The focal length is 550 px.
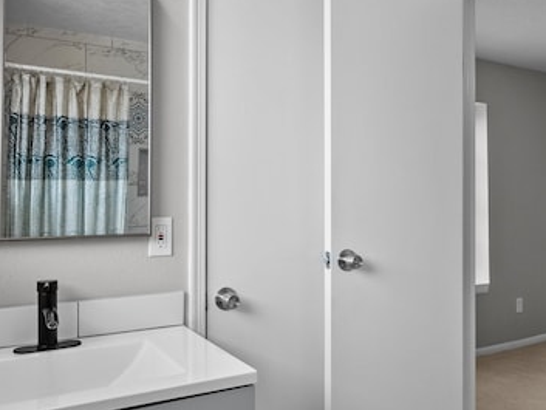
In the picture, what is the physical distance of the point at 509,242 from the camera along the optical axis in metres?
4.50

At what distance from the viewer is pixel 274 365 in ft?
5.85

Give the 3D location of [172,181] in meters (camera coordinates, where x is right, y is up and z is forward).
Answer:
(-0.30, 0.07, 1.65)

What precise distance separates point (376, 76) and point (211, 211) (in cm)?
70

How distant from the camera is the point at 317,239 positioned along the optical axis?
188cm

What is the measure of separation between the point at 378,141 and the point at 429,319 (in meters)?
0.66

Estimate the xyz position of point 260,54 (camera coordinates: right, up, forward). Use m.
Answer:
(-0.04, 0.48, 1.77)

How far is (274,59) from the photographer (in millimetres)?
1797

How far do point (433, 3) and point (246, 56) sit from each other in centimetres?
73

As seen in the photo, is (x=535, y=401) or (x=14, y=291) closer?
(x=14, y=291)

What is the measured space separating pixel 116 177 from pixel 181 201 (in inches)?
8.3

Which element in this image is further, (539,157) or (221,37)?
(539,157)

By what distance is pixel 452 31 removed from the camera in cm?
200

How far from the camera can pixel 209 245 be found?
1.69 metres

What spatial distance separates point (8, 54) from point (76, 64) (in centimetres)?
17

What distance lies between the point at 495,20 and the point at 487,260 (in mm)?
1850

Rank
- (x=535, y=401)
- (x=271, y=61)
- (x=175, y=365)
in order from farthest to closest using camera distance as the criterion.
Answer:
(x=535, y=401) → (x=271, y=61) → (x=175, y=365)

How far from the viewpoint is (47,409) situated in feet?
3.22

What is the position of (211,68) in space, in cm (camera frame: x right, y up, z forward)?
(-19, 42, 170)

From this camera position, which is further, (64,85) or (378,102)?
(378,102)

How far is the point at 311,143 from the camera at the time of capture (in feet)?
6.10

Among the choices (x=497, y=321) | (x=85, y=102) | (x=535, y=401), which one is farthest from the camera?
(x=497, y=321)

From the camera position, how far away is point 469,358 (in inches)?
84.8
